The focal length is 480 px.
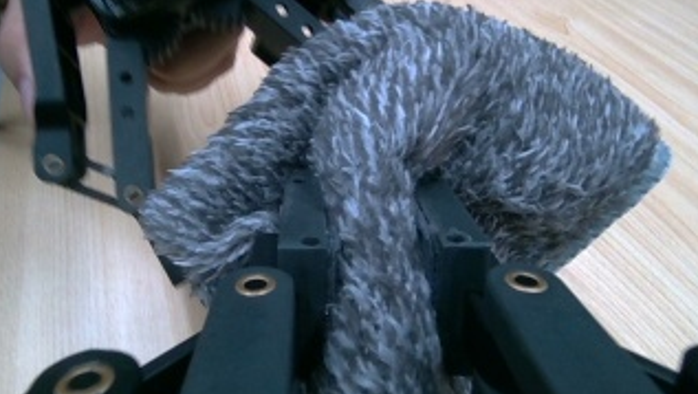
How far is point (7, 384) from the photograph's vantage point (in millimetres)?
185

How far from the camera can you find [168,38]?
13.9cm

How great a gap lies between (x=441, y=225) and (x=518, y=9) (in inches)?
15.31

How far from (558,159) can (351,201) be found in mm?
47

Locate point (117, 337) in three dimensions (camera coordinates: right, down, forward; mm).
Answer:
(-99, 60, 200)

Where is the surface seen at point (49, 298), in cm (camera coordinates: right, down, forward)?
(-13.5, 4.6, 20.9)

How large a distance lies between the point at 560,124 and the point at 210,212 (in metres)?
0.074

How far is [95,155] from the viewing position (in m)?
0.268

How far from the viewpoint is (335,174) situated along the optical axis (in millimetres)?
85

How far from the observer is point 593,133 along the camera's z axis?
4.06 inches

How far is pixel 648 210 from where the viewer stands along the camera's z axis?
26.6 cm

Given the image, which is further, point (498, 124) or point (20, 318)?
point (20, 318)

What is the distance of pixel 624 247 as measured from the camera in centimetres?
24.9

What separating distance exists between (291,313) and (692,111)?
361mm

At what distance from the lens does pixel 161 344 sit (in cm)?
20.0

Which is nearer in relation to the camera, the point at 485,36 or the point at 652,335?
the point at 485,36

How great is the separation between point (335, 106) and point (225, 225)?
0.104 ft

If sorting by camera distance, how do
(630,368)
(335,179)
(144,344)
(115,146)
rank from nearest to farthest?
(630,368)
(335,179)
(115,146)
(144,344)

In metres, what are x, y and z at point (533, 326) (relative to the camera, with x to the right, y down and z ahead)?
(0.023, 0.016, 0.063)

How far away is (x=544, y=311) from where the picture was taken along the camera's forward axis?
6.6 cm

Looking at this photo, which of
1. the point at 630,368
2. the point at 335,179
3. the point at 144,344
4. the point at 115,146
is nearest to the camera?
the point at 630,368

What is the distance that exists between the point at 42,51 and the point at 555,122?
12.8 cm
